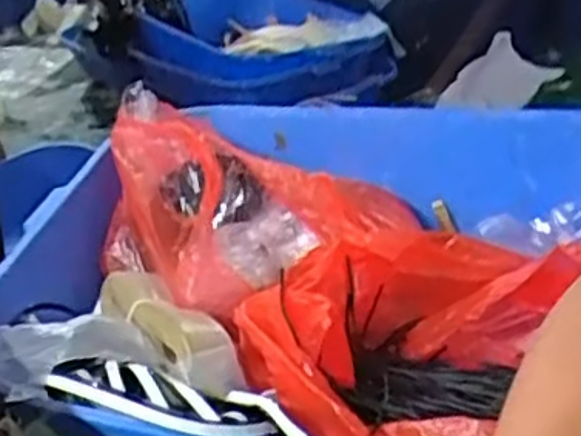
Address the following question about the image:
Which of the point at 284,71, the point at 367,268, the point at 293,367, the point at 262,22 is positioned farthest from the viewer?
the point at 262,22

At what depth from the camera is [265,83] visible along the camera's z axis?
79.73 inches

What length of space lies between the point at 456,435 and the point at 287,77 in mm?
1515

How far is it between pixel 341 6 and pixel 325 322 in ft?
5.535

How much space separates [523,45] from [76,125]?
128.5cm

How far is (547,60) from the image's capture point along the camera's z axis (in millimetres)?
2747

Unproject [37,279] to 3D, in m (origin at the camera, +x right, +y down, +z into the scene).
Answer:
(-0.235, 0.057, 0.843)

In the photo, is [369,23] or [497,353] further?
[369,23]

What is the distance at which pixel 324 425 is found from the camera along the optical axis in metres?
0.655

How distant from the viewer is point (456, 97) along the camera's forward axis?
8.302ft

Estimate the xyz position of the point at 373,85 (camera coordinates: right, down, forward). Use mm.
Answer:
(202, -324, 2284)

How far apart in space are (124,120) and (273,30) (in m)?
1.498

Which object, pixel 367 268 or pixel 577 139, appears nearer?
pixel 367 268

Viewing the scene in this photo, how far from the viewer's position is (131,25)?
7.823 feet

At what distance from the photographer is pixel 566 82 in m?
2.640

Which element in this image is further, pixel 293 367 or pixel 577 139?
pixel 577 139

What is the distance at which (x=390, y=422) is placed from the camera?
65.3 centimetres

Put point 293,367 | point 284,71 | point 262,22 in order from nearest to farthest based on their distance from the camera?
point 293,367 → point 284,71 → point 262,22

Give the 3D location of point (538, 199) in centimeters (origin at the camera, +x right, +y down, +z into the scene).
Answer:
(25.2, -1.9, 96.6)

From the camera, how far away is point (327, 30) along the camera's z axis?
2.193 metres

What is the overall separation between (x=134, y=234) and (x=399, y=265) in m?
0.243

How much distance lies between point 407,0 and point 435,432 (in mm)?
1830

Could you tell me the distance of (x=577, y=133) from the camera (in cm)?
97.0
